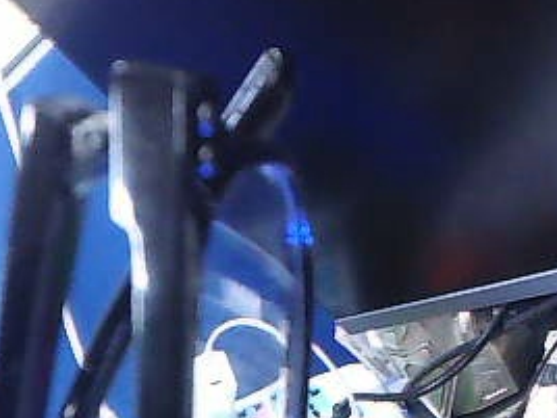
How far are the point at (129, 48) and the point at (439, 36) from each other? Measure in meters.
0.196 m
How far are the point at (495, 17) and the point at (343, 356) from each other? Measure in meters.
0.546 m
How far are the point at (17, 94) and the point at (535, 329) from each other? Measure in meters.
0.461 m
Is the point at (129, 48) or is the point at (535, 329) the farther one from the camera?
the point at (535, 329)
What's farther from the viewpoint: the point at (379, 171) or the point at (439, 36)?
the point at (379, 171)
